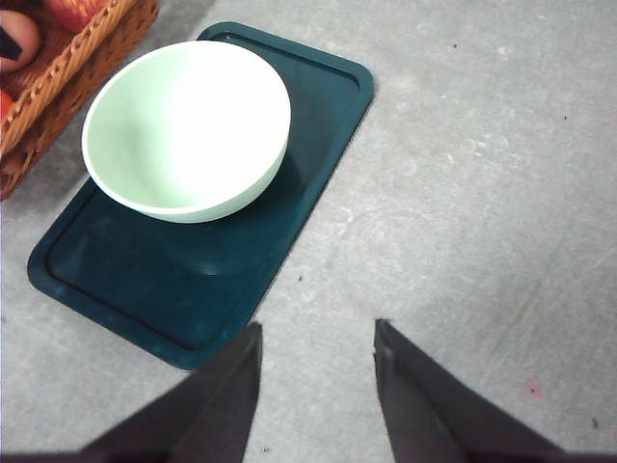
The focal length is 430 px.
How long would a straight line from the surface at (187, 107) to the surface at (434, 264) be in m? 0.213
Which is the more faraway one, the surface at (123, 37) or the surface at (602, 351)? surface at (123, 37)
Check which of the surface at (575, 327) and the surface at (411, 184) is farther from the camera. surface at (411, 184)
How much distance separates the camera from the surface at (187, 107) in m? 0.327
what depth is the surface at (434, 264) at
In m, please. 0.298
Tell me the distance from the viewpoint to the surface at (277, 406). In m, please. 0.269
